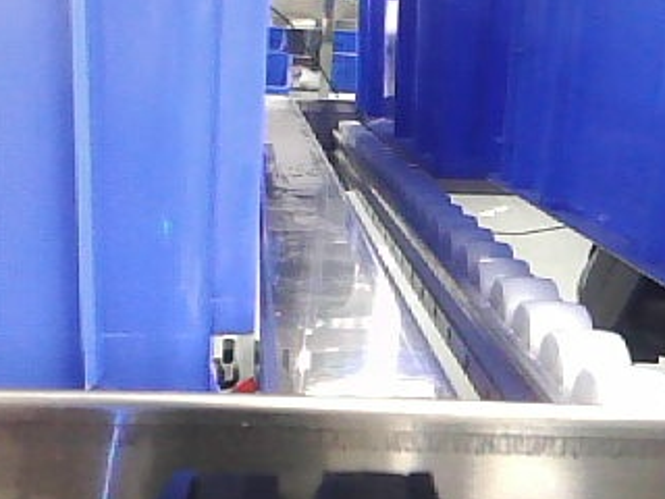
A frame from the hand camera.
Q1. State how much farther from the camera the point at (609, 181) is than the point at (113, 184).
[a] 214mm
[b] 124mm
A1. [a]

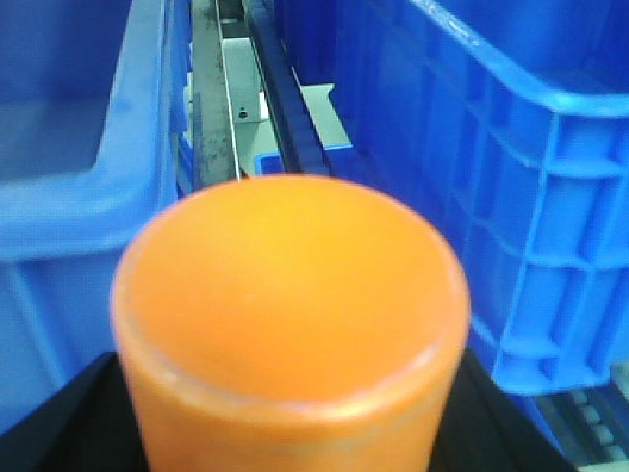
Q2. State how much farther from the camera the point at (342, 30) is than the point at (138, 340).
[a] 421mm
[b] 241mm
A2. [a]

